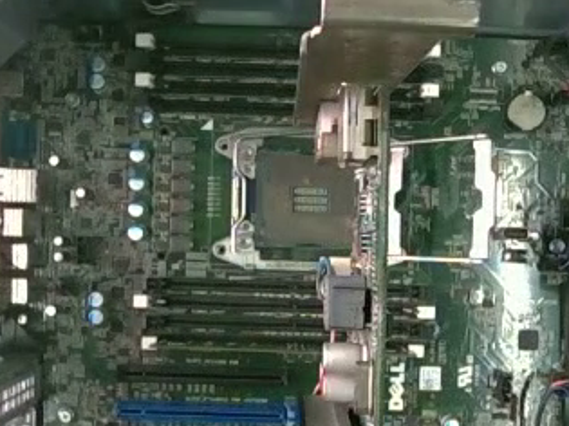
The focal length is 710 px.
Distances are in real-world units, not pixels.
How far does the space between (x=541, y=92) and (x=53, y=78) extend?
26.1cm

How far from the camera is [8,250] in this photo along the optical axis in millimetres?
369

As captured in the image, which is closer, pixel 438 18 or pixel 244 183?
pixel 438 18

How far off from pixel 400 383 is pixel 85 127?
218 millimetres

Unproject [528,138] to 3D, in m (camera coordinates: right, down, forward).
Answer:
(0.131, -0.040, 0.383)

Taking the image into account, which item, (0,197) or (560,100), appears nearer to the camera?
(0,197)

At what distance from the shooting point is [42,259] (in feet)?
1.251

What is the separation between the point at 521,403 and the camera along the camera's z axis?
37.6 centimetres

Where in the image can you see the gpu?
[347, 327]

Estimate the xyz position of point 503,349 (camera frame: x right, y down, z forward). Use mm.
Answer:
(118, 74, 377)

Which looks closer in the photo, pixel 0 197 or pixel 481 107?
pixel 0 197

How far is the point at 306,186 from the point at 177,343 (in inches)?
4.24

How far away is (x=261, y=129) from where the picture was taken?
38.2cm

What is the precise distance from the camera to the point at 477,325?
378 millimetres

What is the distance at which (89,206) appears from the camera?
0.385 m

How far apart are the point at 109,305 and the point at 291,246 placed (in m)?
0.103

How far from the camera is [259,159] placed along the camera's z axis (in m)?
0.383

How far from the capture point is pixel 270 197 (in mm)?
382
